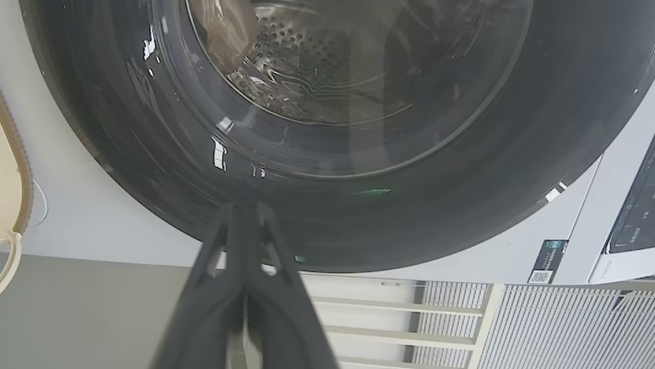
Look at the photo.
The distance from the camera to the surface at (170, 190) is 39.6 centimetres.
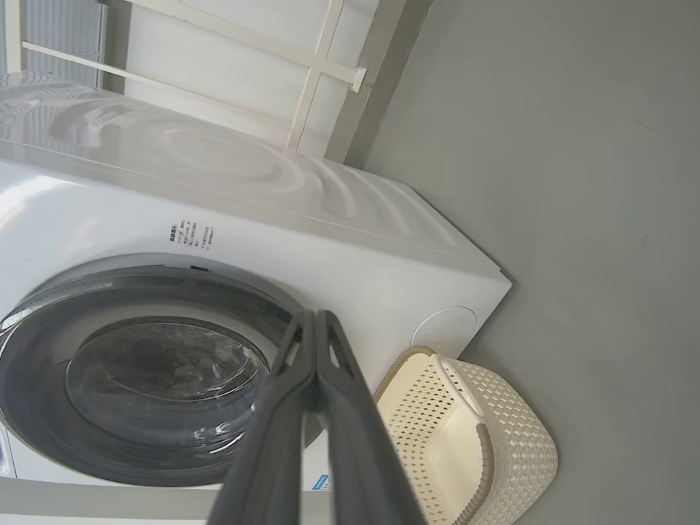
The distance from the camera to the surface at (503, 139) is 62.8 centimetres.
